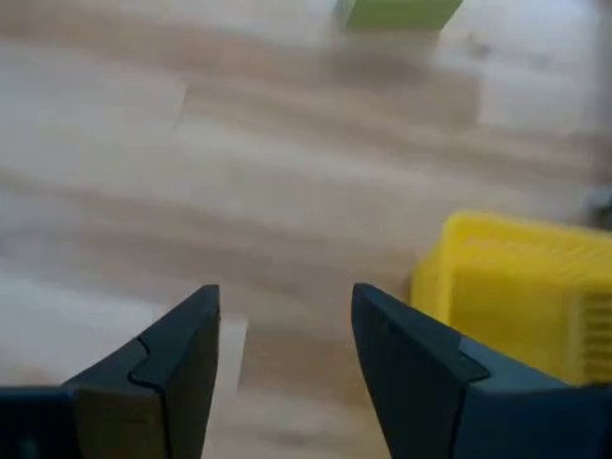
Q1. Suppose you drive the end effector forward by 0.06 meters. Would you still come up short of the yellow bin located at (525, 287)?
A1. Yes

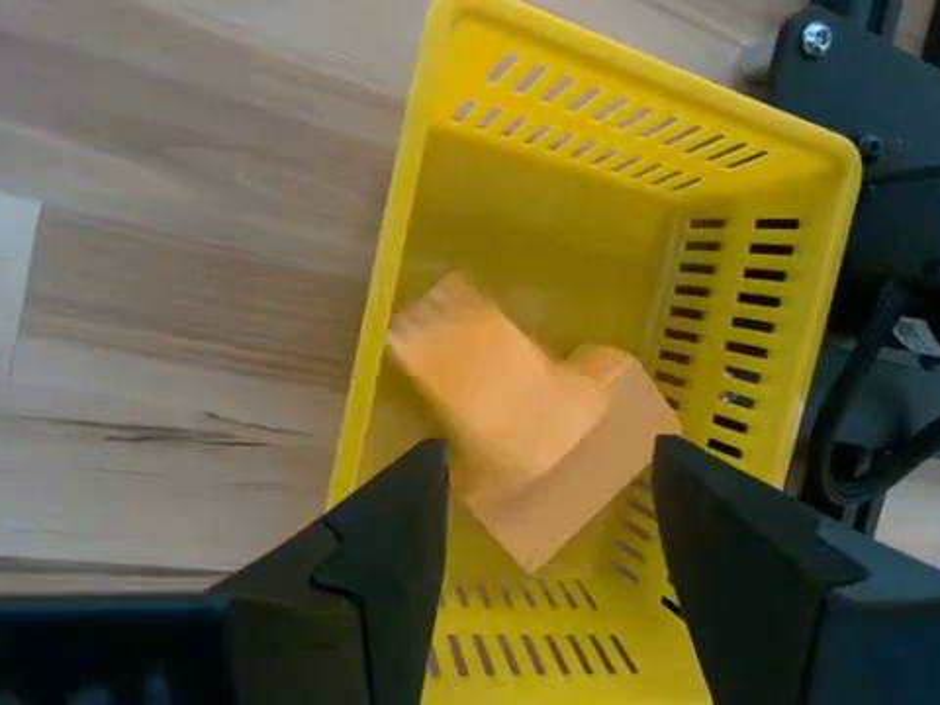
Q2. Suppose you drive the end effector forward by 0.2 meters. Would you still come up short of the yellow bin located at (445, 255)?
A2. No

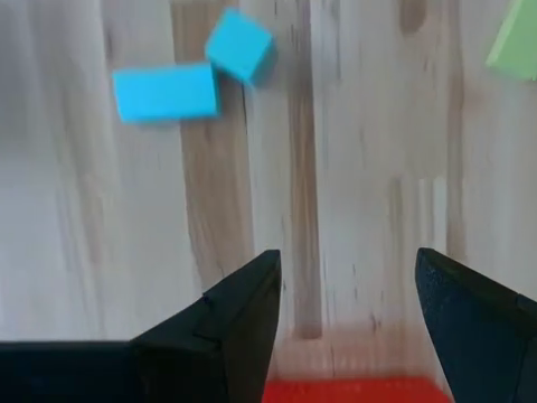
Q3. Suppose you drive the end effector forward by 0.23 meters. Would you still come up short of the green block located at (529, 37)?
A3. No

